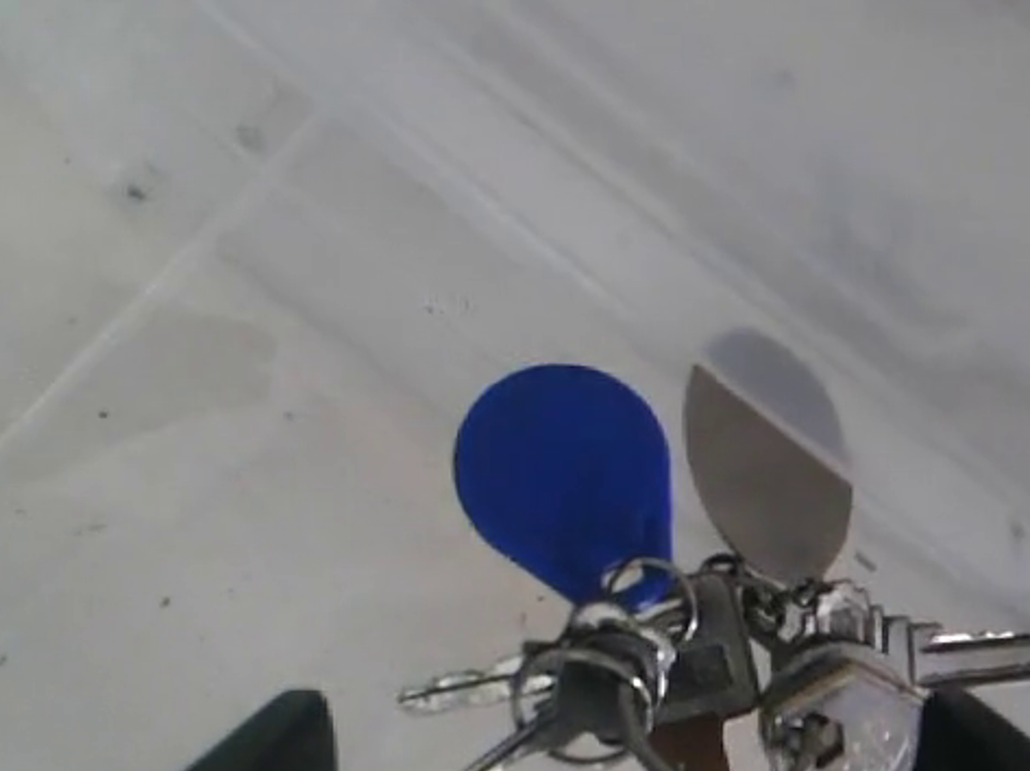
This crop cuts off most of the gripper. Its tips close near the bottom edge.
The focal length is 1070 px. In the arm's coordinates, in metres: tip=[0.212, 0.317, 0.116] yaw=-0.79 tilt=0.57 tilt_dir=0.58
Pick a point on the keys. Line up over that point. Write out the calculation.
Keys: pixel (691, 654)
Going straight down, the gripper lands at: (612, 747)
Error right in the image ≈ 0.012 m
Error up in the image ≈ 0.012 m
Image right, in the arm's axes = (cos(yaw), sin(yaw)) = (cos(-0.79), sin(-0.79)) = (0.704, -0.710)
Image up, in the arm's axes = (-sin(yaw), cos(yaw)) = (0.710, 0.704)
Move = error right × image right + error up × image up = 0.012 × (0.704, -0.710) + 0.012 × (0.710, 0.704) = (0.017, 0.000) m
Target = tip + move = (0.212, 0.317) + (0.017, 0.000) = (0.229, 0.317) m
Distance to move = √(0.017² + 0.000²) = 0.017 m
Already lined up (within 0.02 m)? 0.017 < 0.02, so yes
